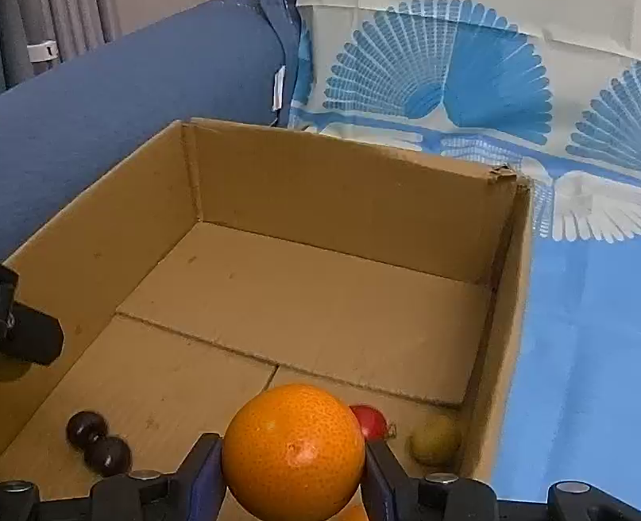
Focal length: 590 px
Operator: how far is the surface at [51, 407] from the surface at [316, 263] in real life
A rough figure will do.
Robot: ~23 centimetres
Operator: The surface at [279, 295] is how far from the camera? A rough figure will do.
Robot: ~45 centimetres
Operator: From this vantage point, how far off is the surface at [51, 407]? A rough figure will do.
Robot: ~35 centimetres
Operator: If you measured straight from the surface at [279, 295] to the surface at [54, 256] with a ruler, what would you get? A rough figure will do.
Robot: ~17 centimetres
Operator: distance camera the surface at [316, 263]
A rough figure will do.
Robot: ~48 centimetres
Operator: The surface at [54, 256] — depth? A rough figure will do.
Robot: ~35 centimetres
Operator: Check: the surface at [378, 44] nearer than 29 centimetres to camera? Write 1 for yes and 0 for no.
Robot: 0
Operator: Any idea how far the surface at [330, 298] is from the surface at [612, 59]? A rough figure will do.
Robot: ~42 centimetres
